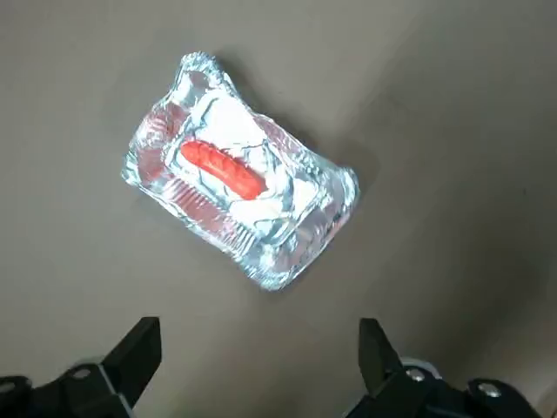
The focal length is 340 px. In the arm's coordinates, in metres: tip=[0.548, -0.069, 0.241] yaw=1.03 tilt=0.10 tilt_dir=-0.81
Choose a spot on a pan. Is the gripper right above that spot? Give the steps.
Pan: pixel (287, 231)
Where the gripper would land: (281, 212)
Offset right in the image ~ 0.007 m
Offset up in the image ~ -0.021 m
Image right, in the arm's axes = (cos(yaw), sin(yaw)) = (cos(1.03), sin(1.03)) = (0.515, 0.857)
Image up, in the arm's axes = (-sin(yaw), cos(yaw)) = (-0.857, 0.515)
Move = offset right * image right + offset up * image up = 0.007 * (0.515, 0.857) + (-0.021) * (-0.857, 0.515) = (0.022, -0.005) m
Target = tip + move = (0.548, -0.069) + (0.022, -0.005) = (0.570, -0.074) m
Length of the move = sqrt(0.022**2 + (-0.005)**2) = 0.023 m
Lined up (within 0.02 m)? 0.023 >= 0.02, so no
